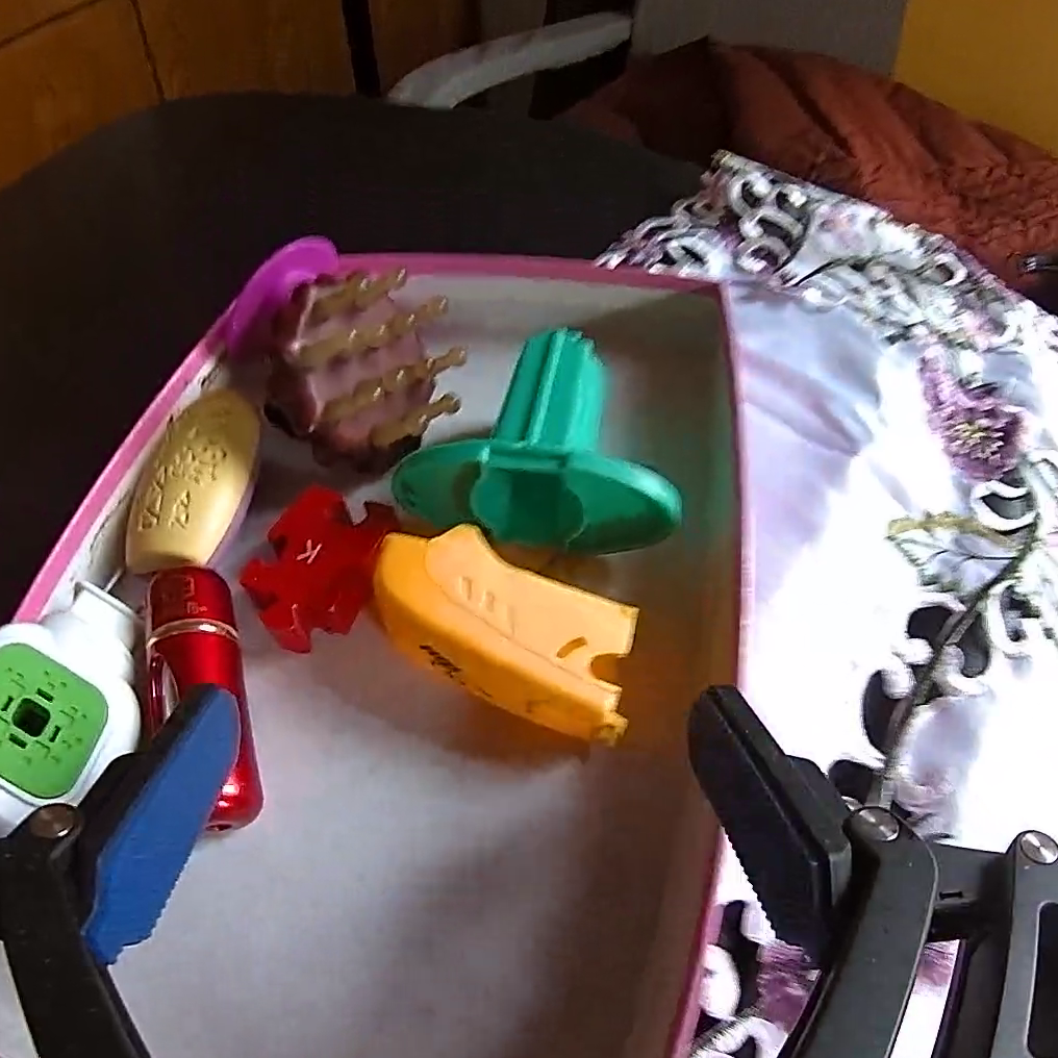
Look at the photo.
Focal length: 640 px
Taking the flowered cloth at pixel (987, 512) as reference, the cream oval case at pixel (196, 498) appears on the left side in the photo.
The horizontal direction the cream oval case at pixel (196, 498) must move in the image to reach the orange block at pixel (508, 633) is right.
